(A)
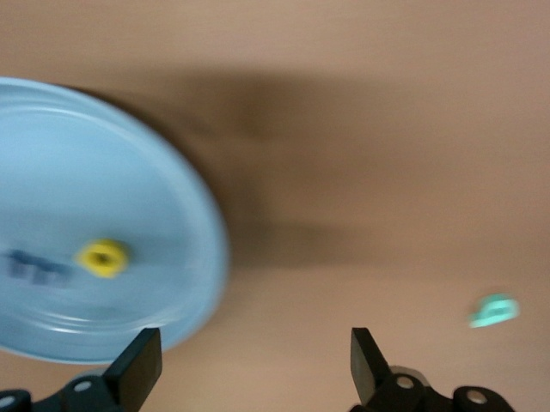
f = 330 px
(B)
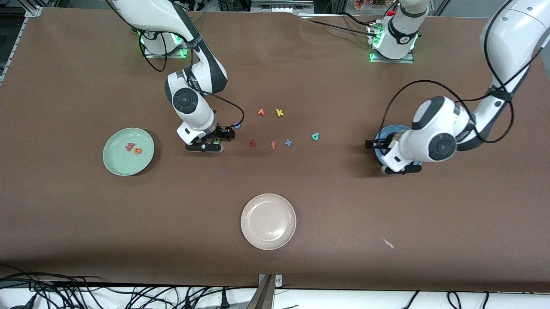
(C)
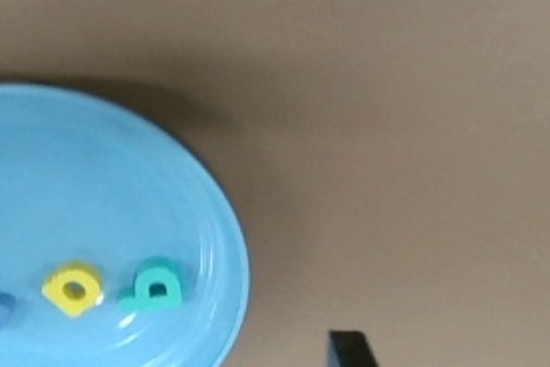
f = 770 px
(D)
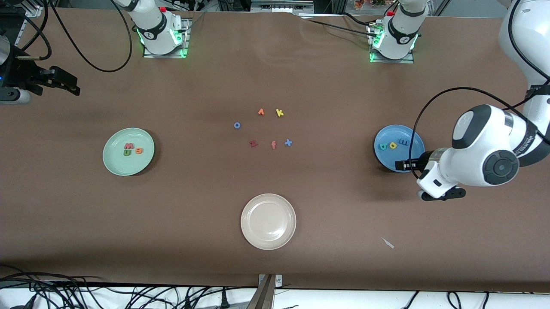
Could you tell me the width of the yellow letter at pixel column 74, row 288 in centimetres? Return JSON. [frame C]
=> {"answer_cm": 2.5}
